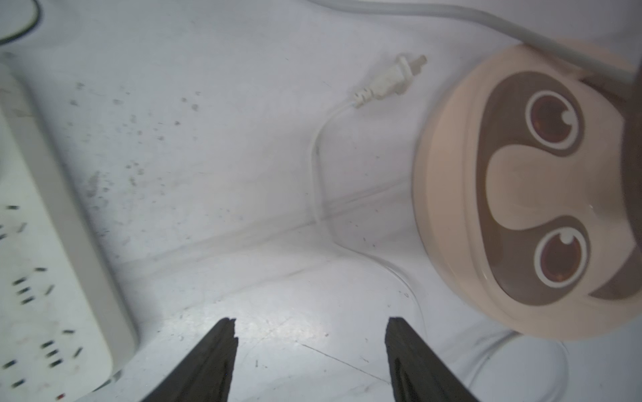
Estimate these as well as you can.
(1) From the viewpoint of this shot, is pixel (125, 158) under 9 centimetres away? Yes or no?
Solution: No.
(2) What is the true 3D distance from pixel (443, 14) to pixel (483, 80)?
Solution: ~7.0 centimetres.
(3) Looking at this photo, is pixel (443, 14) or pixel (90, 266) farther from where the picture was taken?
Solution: Pixel (443, 14).
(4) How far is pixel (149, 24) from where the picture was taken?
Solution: ~18.1 centimetres.
